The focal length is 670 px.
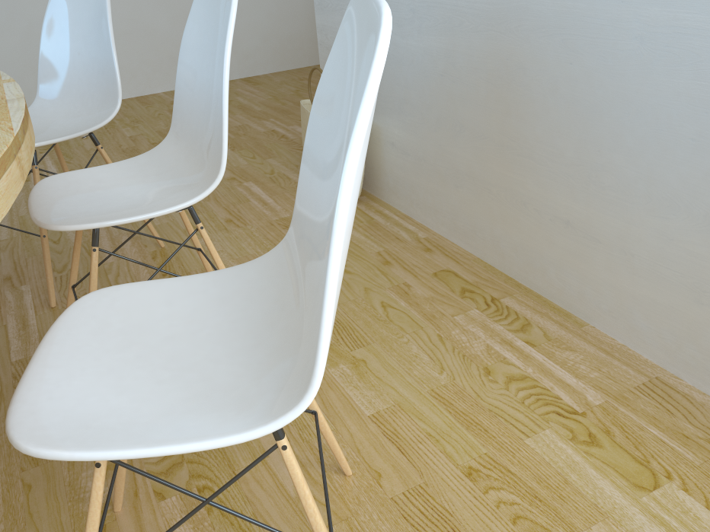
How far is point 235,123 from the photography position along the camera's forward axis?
12.2 feet

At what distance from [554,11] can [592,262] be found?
1.96ft

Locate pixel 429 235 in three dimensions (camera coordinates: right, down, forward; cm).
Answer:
(25, -10, 225)

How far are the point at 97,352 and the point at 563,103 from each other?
1176 millimetres

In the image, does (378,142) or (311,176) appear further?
(378,142)

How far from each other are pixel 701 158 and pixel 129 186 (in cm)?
123

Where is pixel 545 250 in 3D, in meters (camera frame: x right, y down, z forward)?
(0.50, -0.04, 1.79)

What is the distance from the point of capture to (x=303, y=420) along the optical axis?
4.85 ft

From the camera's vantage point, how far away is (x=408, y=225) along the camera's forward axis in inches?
92.0

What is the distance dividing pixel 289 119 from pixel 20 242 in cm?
170

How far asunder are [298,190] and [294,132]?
2.52 m

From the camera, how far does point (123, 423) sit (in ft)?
2.61

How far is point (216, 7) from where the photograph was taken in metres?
1.45

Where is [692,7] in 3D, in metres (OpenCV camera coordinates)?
(0.62, -0.47, 1.22)

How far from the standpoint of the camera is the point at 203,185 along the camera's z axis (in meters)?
1.45

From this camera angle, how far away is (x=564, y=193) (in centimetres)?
167

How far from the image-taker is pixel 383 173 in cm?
249

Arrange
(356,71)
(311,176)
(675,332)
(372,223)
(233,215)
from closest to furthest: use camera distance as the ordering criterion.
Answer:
(356,71), (311,176), (675,332), (372,223), (233,215)

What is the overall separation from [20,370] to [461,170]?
4.39 feet

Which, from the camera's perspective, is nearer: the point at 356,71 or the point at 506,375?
the point at 356,71

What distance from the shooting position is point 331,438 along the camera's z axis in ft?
4.07

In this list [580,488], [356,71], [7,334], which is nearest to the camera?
[356,71]

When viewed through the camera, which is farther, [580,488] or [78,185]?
[78,185]
